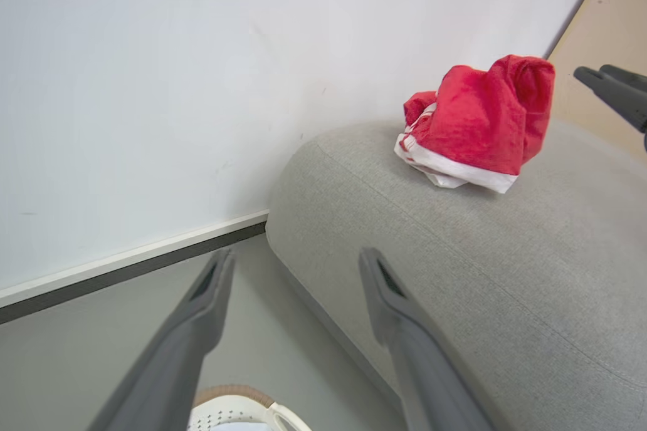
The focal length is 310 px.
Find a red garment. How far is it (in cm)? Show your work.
Pixel: (485, 124)
Opposite edges: (409, 99), (546, 128)
Span in the image = sqrt((546 - 409)^2 + (128 - 99)^2) = 140 px
Physical span ≈ 17.5 cm
Depth = focal length * physical span / span in the image = 310 * 17.5 / 140 = 38.8 cm
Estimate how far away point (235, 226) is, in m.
0.706
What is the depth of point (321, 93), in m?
0.618
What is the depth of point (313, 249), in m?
0.492
